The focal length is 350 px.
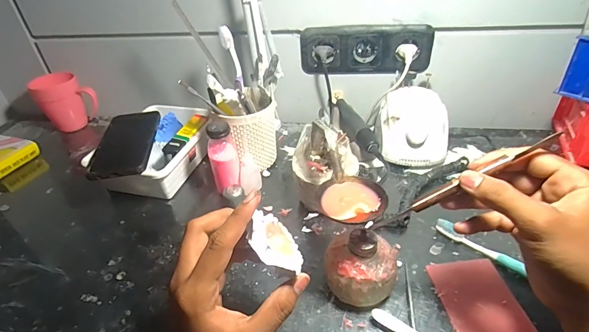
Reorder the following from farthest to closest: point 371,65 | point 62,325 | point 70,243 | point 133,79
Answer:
point 133,79, point 371,65, point 70,243, point 62,325

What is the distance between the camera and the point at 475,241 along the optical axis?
1.415 feet

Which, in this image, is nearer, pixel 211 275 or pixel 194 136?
pixel 211 275

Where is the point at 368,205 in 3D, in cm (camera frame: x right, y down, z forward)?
(7.4, 3.9, 35.0)

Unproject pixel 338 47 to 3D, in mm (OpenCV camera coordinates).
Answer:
(76, -203, 601)

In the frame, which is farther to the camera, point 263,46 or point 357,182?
point 263,46

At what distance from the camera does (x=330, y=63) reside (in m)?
0.618

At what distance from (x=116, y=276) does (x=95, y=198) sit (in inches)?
6.52

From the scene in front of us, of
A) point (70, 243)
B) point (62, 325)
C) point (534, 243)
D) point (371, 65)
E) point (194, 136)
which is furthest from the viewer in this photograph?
point (371, 65)

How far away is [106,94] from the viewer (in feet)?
2.304

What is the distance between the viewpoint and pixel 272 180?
0.546 metres

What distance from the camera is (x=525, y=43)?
1.861ft

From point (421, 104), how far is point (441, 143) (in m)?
0.076

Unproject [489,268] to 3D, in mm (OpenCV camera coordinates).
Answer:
(219, 114, 391)

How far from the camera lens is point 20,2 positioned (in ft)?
2.111

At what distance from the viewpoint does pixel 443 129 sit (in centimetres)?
52.2

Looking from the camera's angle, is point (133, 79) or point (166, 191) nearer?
point (166, 191)

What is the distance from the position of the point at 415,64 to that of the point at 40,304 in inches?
24.76

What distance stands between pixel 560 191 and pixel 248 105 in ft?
1.164

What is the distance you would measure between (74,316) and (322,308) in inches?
10.53

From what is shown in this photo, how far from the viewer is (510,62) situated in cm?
59.0

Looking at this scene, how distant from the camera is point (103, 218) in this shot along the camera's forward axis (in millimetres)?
496

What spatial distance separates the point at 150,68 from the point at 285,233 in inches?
20.20
